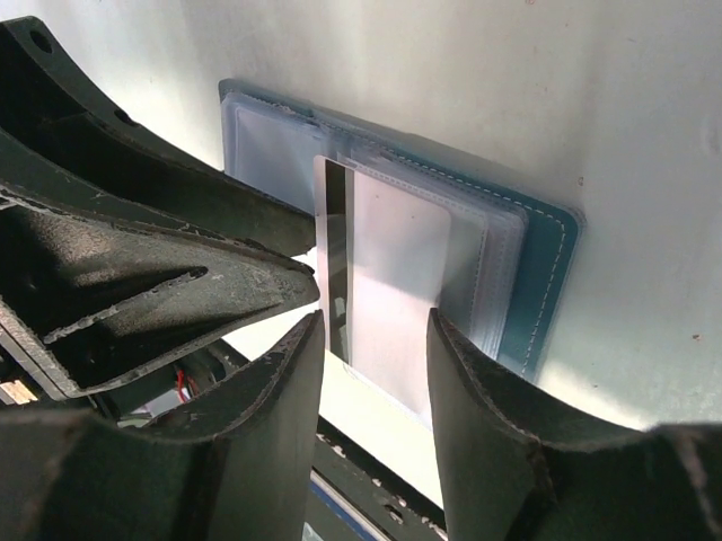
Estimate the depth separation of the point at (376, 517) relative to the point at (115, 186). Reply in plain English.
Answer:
Roughly 9.8 cm.
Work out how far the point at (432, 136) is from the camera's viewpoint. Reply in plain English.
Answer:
Around 13.8 cm.
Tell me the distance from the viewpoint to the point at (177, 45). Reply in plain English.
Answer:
It's roughly 22.9 cm from the lens.
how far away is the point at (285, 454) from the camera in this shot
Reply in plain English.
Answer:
8.6 cm.
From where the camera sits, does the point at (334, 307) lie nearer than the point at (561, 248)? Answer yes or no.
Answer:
no
